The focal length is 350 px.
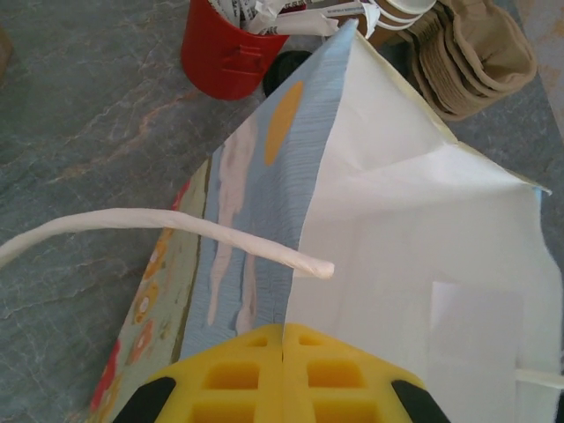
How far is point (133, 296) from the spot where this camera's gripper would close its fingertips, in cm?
26.3

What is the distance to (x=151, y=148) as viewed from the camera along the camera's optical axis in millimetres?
342

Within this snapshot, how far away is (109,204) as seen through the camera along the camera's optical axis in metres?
0.321

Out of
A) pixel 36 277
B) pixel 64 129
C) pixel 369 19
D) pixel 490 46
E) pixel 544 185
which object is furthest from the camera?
pixel 544 185

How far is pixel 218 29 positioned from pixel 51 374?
1.029 ft

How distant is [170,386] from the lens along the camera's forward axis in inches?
2.39

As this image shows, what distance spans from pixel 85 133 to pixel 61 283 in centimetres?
13.8

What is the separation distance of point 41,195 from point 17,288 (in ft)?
0.265

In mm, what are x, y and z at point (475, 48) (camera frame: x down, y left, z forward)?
(-203, -245, 426)

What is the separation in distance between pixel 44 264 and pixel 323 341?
0.991 ft

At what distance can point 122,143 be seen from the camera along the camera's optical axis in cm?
33.3

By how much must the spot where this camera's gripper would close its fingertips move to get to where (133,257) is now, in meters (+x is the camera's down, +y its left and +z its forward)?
(0.008, 0.135, 0.227)

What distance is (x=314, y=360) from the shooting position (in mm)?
71

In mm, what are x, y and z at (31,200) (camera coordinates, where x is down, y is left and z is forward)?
(-10, 215, 299)

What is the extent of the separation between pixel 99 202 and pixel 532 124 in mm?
645

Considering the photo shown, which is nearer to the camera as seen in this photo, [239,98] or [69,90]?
[69,90]

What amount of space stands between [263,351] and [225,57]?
283 millimetres

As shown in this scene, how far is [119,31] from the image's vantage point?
349 mm

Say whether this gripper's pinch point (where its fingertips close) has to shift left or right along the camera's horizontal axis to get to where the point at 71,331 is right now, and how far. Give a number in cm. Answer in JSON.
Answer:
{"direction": "left", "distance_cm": 17.8}

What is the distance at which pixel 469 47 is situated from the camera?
366 millimetres

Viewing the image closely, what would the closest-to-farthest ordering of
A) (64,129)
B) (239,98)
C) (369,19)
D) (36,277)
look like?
(369,19) < (36,277) < (64,129) < (239,98)

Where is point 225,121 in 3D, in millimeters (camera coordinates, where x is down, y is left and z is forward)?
(-98, 57, 374)

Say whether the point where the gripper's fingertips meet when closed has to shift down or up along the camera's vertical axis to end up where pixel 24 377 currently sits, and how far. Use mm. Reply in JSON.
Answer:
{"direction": "down", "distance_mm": 99}

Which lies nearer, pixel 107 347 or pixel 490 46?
pixel 107 347

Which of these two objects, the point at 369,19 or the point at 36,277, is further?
the point at 36,277

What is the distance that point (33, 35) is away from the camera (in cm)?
32.0

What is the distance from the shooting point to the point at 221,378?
0.071 m
